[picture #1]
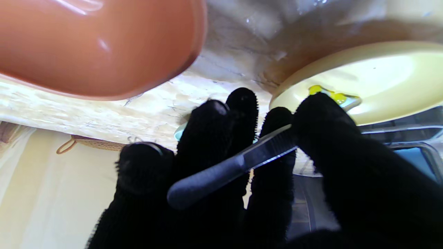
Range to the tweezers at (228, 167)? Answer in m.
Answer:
0.075
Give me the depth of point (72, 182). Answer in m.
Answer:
0.334
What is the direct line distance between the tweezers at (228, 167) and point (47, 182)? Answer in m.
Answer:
0.372
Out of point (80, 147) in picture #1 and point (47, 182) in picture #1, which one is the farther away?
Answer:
point (80, 147) in picture #1
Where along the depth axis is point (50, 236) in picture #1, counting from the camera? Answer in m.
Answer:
0.289
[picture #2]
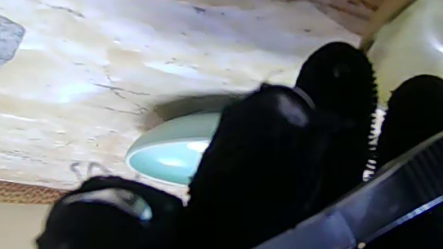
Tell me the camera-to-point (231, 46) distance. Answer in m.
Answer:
0.138
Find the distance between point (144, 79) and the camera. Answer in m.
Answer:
0.169
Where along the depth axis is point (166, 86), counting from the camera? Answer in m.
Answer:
0.174
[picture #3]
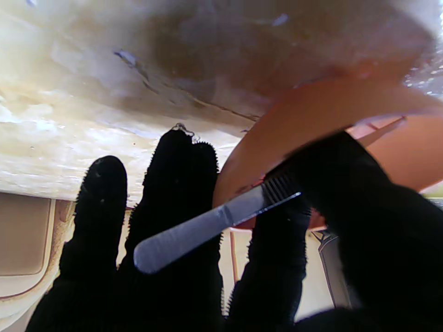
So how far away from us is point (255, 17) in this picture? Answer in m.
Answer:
0.076
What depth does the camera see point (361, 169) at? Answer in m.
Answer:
0.069
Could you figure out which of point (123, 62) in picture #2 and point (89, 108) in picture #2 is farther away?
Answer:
point (89, 108) in picture #2
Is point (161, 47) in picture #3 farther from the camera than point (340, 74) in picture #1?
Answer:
nope
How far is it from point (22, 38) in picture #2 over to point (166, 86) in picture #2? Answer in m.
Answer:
0.050
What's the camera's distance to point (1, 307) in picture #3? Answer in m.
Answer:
0.257
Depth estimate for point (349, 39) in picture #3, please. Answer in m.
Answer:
0.087
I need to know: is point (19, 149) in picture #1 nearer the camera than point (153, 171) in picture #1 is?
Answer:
nope
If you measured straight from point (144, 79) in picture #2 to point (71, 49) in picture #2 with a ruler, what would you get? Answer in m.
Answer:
0.028
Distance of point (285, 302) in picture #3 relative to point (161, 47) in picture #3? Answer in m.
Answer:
0.108
